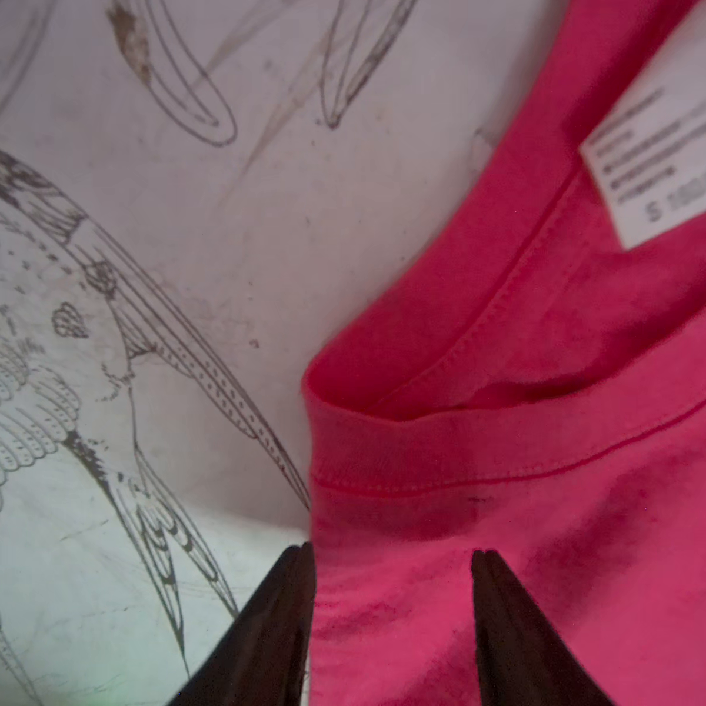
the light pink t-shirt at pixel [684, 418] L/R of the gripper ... right
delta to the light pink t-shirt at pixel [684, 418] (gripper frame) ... right 6.5 cm, up 3.5 cm, forward 0.9 cm
